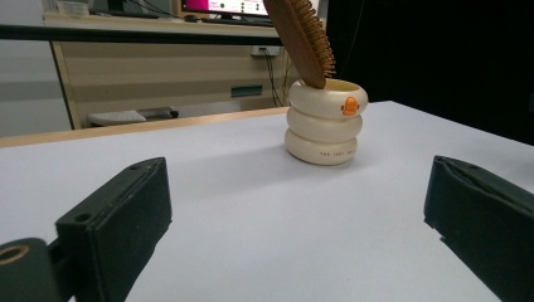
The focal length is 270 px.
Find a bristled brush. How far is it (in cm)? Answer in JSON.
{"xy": [297, 23], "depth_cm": 28.2}
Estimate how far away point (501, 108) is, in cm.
111.6
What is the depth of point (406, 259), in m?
0.227
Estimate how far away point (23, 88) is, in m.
1.100
